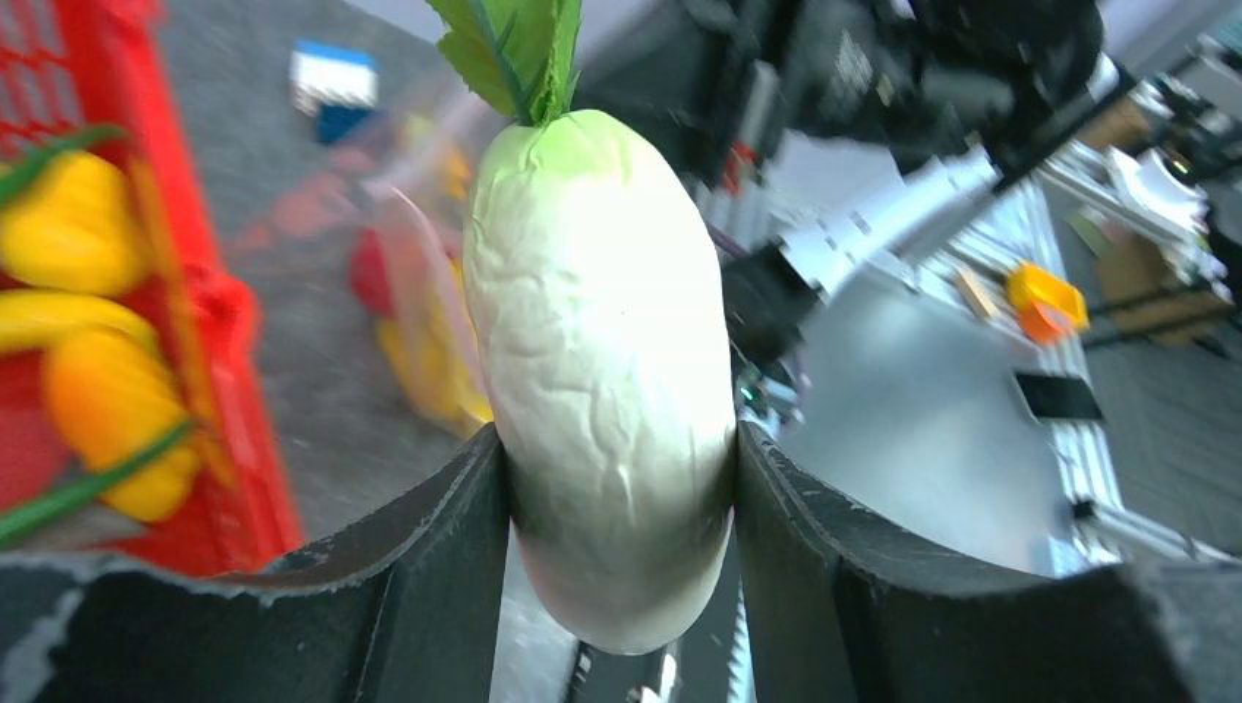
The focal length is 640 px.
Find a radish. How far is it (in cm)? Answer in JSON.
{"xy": [608, 350], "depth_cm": 11.2}
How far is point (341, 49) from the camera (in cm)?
63.1
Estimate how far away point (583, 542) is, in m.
0.124
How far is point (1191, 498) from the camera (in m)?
2.208
